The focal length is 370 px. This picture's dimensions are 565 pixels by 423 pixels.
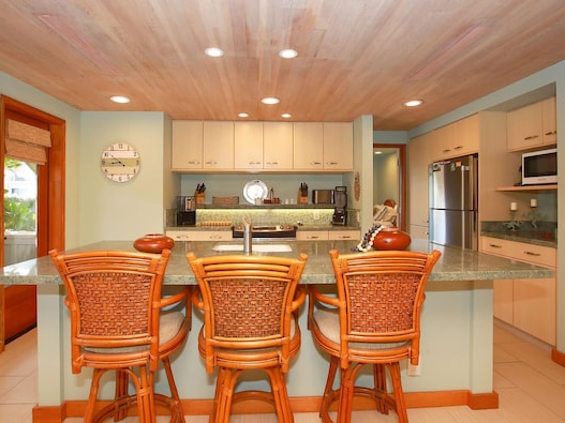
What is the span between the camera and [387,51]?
2.53m

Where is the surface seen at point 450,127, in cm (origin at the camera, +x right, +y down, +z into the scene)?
(192, -96, 428)

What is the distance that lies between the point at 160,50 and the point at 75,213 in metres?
2.41

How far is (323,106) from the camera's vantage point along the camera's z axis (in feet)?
12.8

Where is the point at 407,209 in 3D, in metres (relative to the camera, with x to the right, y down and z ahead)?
(1.81, -0.03, 5.38)

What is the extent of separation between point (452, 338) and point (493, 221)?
217 centimetres

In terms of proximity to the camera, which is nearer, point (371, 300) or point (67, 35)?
point (371, 300)

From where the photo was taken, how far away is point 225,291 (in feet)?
4.63

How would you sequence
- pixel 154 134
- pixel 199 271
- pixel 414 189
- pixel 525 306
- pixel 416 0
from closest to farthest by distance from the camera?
pixel 199 271 < pixel 416 0 < pixel 525 306 < pixel 154 134 < pixel 414 189

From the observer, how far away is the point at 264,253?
218 centimetres

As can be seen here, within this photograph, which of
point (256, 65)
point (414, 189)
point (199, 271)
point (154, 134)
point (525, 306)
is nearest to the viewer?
point (199, 271)

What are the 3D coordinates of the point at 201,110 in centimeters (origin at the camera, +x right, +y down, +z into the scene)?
(-91, -112, 407)

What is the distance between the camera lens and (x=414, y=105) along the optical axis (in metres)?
3.91

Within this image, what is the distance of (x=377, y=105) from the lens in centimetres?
389

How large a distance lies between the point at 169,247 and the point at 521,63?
284cm

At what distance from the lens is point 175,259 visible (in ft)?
6.48

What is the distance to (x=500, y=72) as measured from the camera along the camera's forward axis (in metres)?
2.97

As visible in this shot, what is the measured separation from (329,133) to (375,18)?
2613 millimetres

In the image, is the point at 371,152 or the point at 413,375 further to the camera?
the point at 371,152

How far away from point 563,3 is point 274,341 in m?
2.26

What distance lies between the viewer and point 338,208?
193 inches

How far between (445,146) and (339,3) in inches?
117
